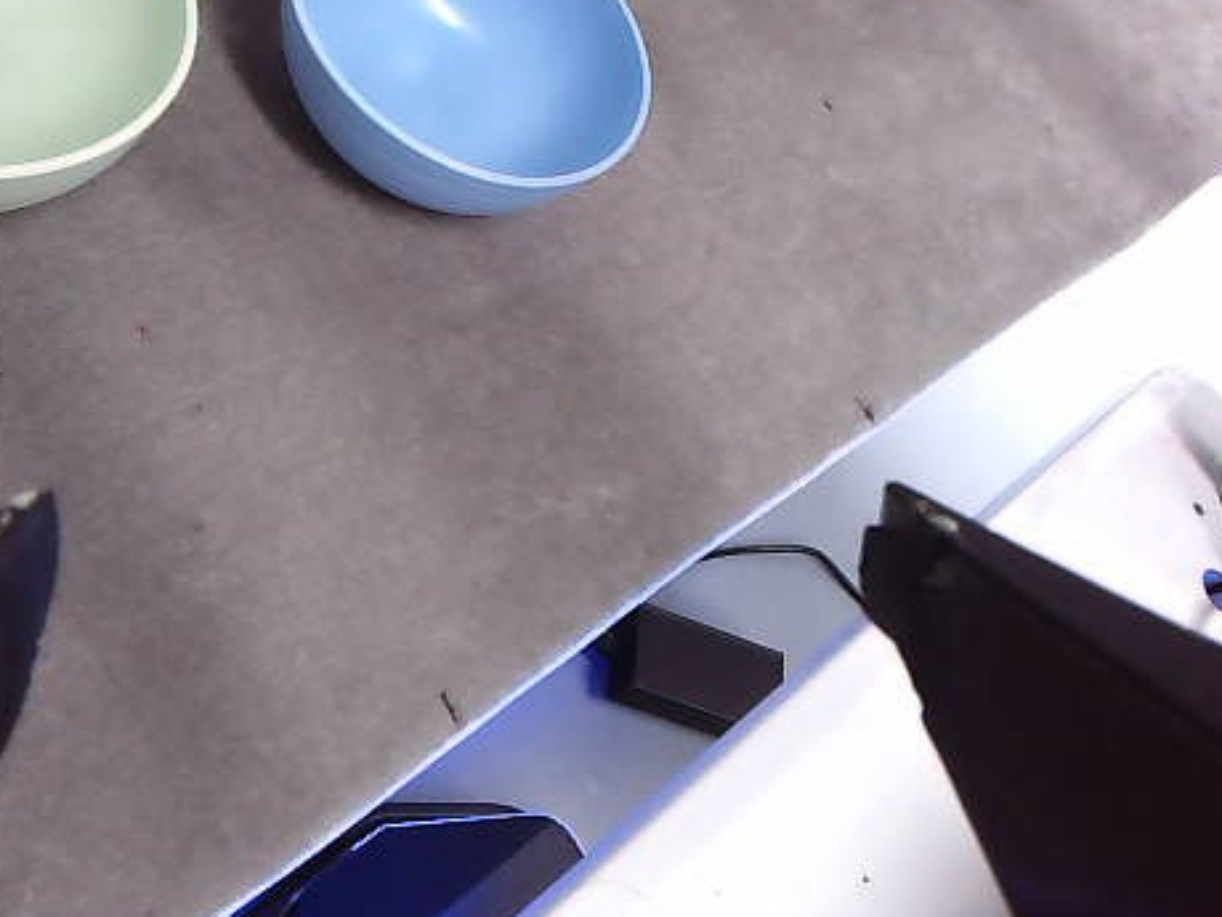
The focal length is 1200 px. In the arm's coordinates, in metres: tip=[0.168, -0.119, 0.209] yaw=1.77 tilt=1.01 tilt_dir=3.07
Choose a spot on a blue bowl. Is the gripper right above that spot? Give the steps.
Blue bowl: pixel (466, 38)
Spot straight below the gripper: (131, 847)
Error right in the picture ≈ 0.084 m
Error up in the picture ≈ 0.299 m
Picture right, in the arm's axes = (cos(yaw), sin(yaw)) = (cos(1.77), sin(1.77)) = (-0.198, 0.980)
Picture up, in the arm's axes = (-sin(yaw), cos(yaw)) = (-0.980, -0.198)
Move = error right × picture right + error up × picture up = 0.084 × (-0.198, 0.980) + 0.299 × (-0.980, -0.198) = (-0.310, 0.023) m
Goal = tip + move = (0.168, -0.119) + (-0.310, 0.023) = (-0.142, -0.096) m
Distance to move = √((-0.310)² + 0.023²) = 0.311 m
Lined up (within 0.02 m)? 0.311 ≥ 0.02, so no
